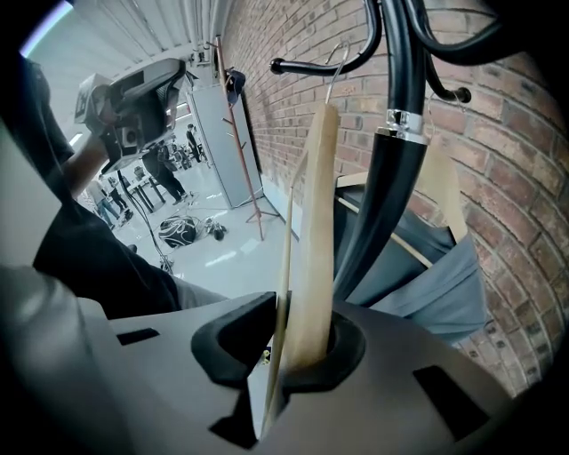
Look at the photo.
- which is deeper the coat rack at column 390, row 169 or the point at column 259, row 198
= point at column 259, row 198
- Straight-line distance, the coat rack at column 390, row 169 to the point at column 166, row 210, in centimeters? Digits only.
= 331.0
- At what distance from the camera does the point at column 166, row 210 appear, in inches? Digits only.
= 88.5
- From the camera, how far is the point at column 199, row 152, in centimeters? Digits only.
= 331.9
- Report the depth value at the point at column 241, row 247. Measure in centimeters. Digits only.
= 133.2
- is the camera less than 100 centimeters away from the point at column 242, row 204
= No
